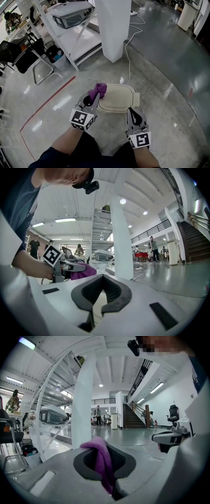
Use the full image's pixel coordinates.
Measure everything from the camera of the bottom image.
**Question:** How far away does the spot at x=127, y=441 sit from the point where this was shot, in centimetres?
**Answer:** approximately 82.5cm

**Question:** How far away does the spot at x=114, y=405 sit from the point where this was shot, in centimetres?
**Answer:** approximately 629.2cm

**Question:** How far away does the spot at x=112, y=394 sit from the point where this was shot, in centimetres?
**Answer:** approximately 635.0cm

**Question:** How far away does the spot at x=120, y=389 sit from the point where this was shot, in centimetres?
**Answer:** approximately 600.1cm

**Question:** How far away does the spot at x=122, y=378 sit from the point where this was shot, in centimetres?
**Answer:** approximately 505.9cm

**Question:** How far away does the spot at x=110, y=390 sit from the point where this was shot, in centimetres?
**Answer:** approximately 622.9cm

